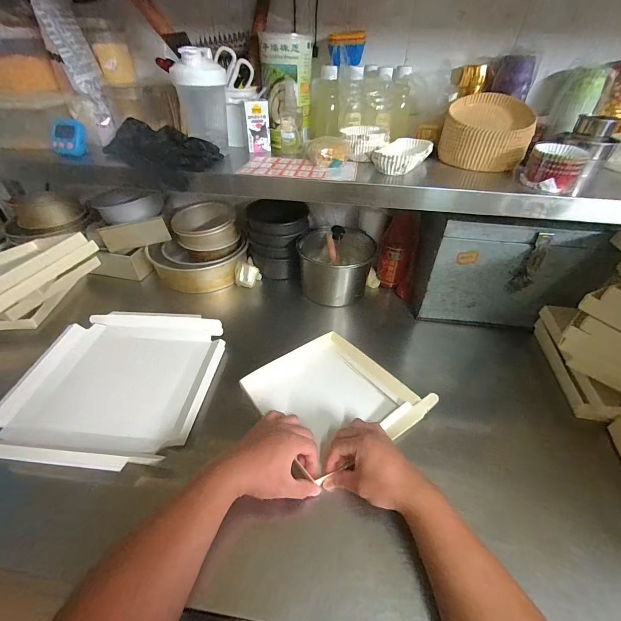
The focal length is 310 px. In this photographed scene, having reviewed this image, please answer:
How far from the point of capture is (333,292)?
779 mm

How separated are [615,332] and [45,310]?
1055 millimetres

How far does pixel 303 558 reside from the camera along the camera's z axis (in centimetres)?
40.2

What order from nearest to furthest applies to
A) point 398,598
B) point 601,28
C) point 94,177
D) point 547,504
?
point 398,598 → point 547,504 → point 601,28 → point 94,177

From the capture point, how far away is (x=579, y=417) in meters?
0.546

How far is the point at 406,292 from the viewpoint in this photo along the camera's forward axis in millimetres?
801

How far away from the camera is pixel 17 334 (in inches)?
31.85

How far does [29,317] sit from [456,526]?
82.6 cm

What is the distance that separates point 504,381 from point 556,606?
1.173ft

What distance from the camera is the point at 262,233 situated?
822 mm

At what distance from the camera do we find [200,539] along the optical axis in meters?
0.362

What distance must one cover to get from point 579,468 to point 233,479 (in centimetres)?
51.9

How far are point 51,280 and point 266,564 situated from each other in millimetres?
650

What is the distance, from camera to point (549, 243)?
573 mm

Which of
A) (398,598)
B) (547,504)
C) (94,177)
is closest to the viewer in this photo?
(398,598)

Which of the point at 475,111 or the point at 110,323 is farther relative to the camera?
the point at 110,323

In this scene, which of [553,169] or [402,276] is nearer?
[553,169]

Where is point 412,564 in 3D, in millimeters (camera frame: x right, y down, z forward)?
(127, 317, 391)

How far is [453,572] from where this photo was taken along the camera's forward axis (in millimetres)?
337

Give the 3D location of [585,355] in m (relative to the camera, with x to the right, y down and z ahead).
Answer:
(0.440, 0.073, 0.501)

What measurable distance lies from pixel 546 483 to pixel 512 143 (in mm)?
544

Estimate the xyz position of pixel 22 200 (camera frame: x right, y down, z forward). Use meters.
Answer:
(-0.796, -0.302, 0.864)
